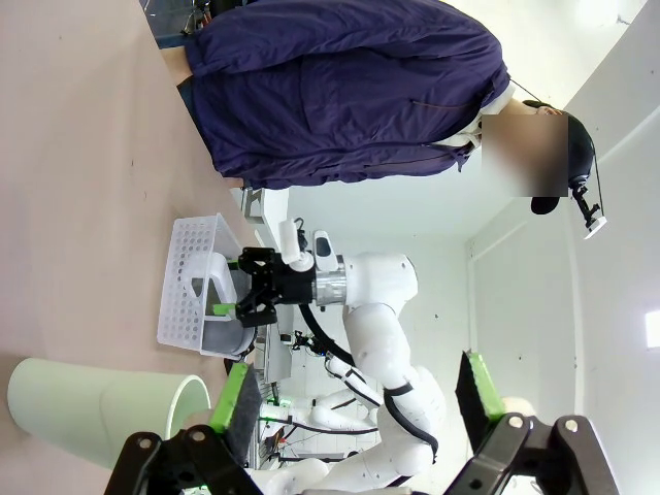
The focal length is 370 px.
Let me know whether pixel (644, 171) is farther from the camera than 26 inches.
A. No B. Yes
B. Yes
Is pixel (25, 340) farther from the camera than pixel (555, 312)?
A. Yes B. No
B. No
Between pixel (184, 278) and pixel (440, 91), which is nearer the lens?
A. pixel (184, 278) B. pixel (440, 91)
A. pixel (184, 278)
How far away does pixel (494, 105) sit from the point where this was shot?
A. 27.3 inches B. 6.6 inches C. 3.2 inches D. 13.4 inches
A. 27.3 inches
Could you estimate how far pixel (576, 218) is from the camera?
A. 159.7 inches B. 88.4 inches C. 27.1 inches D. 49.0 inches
B. 88.4 inches
